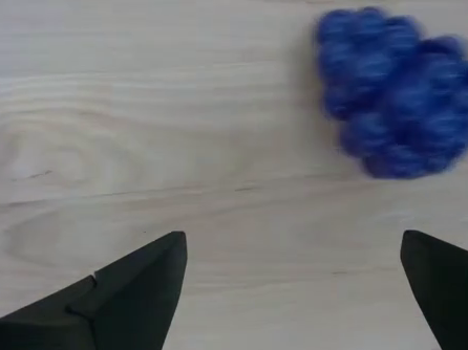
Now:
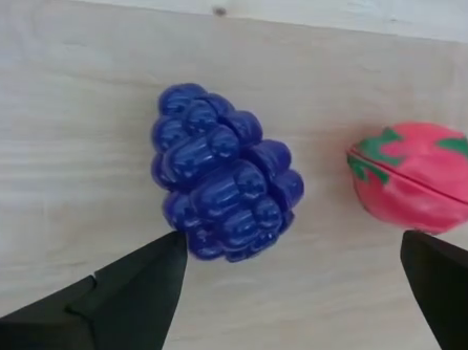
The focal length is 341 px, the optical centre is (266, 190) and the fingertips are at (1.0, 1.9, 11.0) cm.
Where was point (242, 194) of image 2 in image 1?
[437, 91]
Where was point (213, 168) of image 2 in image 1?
[396, 74]
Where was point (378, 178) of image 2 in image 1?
out of view
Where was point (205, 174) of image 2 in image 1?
[388, 84]
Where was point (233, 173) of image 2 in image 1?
[422, 72]
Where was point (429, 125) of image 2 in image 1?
out of view
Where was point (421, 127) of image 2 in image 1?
out of view
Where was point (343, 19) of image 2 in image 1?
out of view
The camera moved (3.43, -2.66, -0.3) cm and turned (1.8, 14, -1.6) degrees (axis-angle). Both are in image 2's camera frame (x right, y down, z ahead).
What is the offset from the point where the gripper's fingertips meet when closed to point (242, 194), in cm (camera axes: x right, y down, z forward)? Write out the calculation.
Match in image 1: (437, 91)
Lens distortion: small
With the camera's turn undone = (437, 91) rotated by (-1.8, -14, 1.6) degrees = (344, 114)
Shift in x = 344 - 242 = 102 px
Pixels from centre = 344 - 266 = 78 px
Depth = (focal length · move right - pixels from centre · move ahead) / shift = (341 · 3.43 - 78 · (-0.3)) / 102 = (1169.63 - (-23.4)) / 102 = 1193.03 / 102 = 11.7 cm
Right of the camera = (x - centre x) · depth / focal length = (242 - 266) · 11.7 / 341 = -0.8 cm
Down from the camera = (y - centre y) · depth / focal length = (194 - 190) · 11.7 / 341 = 0.1 cm
From the fingertips = (right, down, depth) - fingertips = (-0.8, 0.1, 11.7) - (1.0, 1.9, 11.0) = (-1.8, -1.8, 0.7) cm
Between the fingers? maybe
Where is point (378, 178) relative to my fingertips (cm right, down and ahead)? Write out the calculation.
Match in image 1: out of view, so can't triangulate
Depth by eye ≈ 13.2 cm
Right of the camera = (x - centre x) · depth / focal length = (378 - 266) · 13.2 / 341 = 4.3 cm
Down from the camera = (y - centre y) · depth / focal length = (178 - 190) · 13.2 / 341 = -0.5 cm
From the fingertips = (right, down, depth) - fingertips = (4.3, -0.5, 13.2) - (1.0, 1.9, 11.0) = (3.3, -2.4, 2.2) cm
Between the fingers? no
